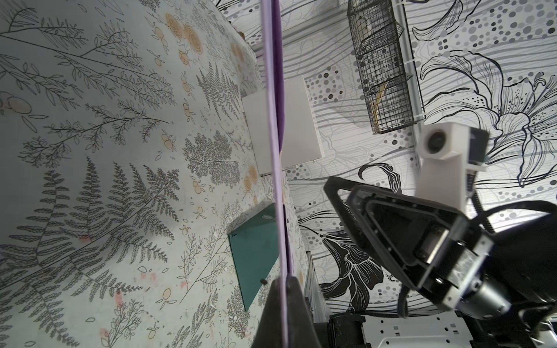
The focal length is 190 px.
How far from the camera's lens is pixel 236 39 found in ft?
1.675

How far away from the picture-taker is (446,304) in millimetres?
142

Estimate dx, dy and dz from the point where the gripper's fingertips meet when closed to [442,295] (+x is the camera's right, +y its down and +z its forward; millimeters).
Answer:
(117, 32, 48)

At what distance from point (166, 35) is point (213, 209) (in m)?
0.221

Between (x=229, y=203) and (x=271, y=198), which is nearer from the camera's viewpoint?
(x=229, y=203)

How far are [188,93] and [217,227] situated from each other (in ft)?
0.583

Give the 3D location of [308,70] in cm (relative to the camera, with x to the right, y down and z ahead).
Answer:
(9.3, -34.2, 68.6)

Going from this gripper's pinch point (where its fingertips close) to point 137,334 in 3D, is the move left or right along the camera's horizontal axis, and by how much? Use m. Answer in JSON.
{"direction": "left", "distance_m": 0.111}

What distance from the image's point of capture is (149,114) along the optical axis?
0.660ft

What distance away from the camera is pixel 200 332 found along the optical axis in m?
0.206

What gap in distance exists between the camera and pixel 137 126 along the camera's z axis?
7.35 inches

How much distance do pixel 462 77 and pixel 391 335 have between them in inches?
25.71

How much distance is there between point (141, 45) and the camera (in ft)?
0.688

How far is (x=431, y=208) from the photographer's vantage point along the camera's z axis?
0.149m

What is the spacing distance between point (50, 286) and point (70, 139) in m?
0.087

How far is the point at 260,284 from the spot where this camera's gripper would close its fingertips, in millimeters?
292

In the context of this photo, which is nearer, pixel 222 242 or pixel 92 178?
pixel 92 178

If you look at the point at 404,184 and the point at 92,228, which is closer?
the point at 92,228

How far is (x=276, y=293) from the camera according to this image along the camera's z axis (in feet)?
0.266

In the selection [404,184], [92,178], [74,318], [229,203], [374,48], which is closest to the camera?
[74,318]

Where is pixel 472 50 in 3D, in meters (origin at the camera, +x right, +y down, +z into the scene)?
(0.521, -0.321, 0.536)

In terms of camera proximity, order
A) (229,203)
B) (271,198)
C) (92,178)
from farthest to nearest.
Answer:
1. (271,198)
2. (229,203)
3. (92,178)

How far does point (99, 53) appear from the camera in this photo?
16.6cm

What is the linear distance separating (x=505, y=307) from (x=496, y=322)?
0.076 feet

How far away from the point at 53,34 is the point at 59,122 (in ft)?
0.201

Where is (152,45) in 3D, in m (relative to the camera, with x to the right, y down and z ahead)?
(-0.150, -0.141, 0.226)

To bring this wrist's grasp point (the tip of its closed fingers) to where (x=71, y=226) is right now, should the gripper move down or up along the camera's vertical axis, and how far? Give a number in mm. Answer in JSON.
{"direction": "up", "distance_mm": 20}
